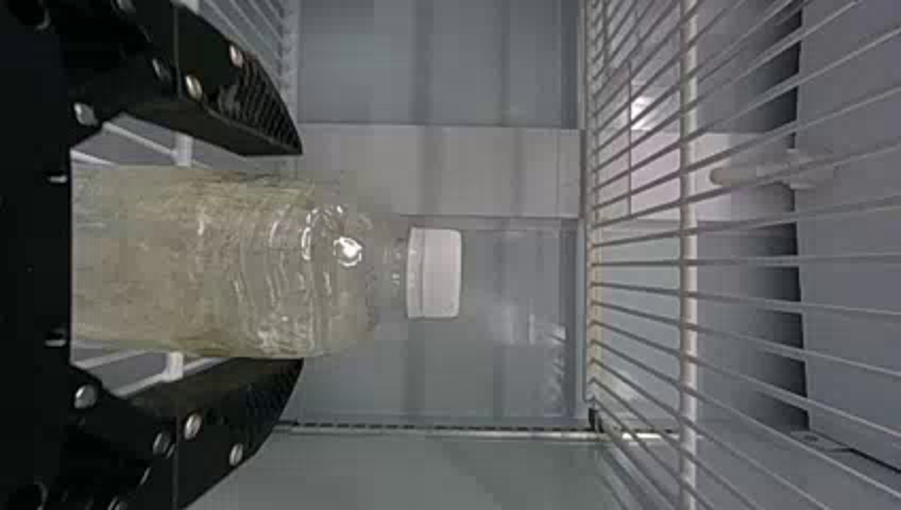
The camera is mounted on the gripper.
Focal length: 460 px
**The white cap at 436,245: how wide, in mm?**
18 mm.

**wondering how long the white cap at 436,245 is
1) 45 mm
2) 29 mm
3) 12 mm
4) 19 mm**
2

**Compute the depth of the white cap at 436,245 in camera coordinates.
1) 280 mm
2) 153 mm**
2

